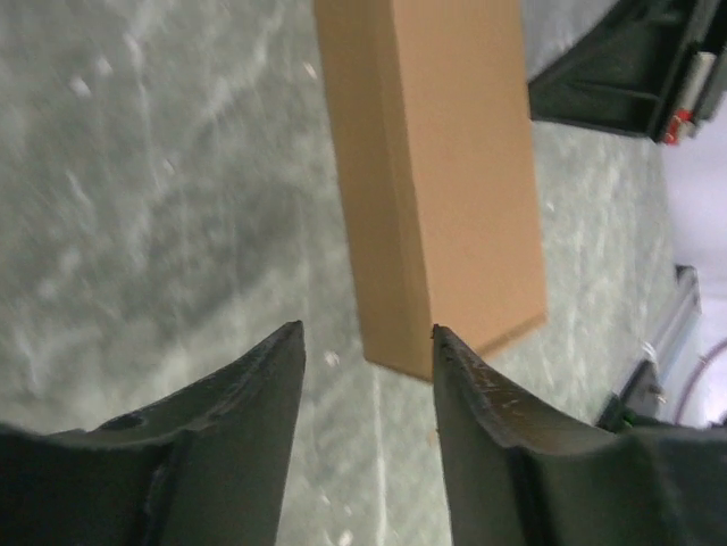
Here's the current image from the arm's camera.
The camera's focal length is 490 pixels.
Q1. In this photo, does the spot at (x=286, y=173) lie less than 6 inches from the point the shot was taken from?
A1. No.

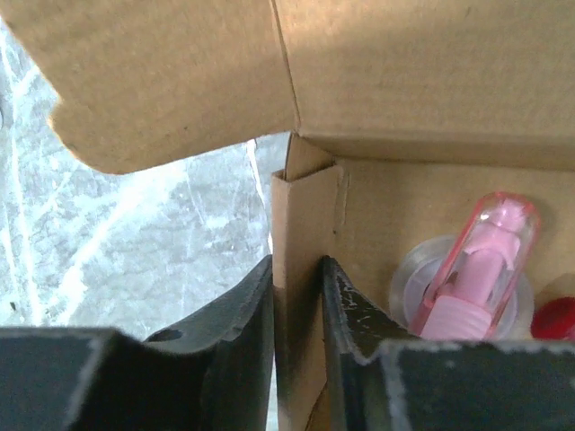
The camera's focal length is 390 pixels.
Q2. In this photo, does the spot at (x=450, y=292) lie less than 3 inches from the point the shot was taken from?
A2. No.

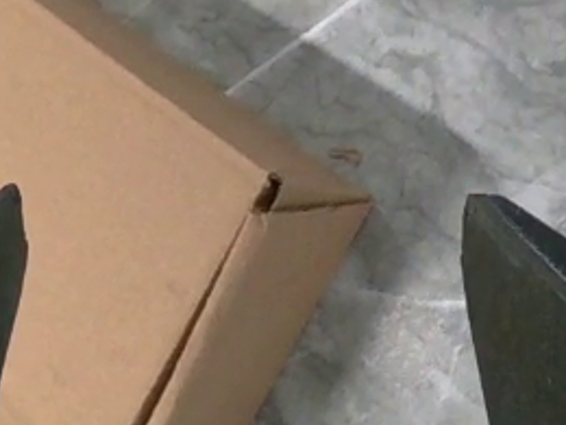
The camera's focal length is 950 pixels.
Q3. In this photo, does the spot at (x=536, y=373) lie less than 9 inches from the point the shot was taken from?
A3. Yes.

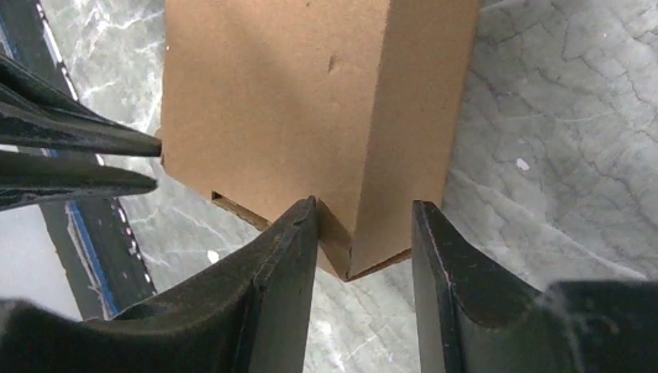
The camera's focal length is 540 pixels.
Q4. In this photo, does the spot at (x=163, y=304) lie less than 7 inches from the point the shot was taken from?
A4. Yes.

